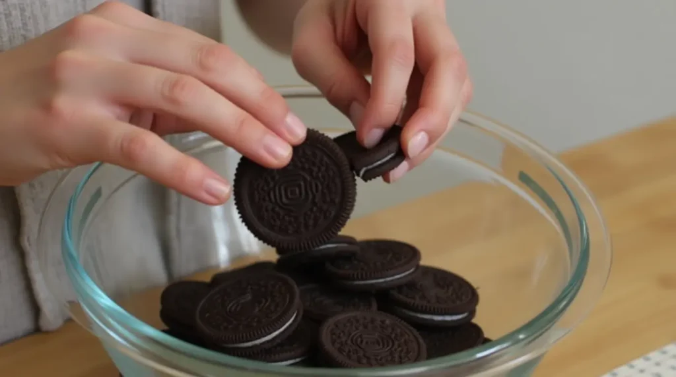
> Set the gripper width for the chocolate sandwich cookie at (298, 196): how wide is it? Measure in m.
0.045
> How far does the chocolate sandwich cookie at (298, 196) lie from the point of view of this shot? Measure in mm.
397
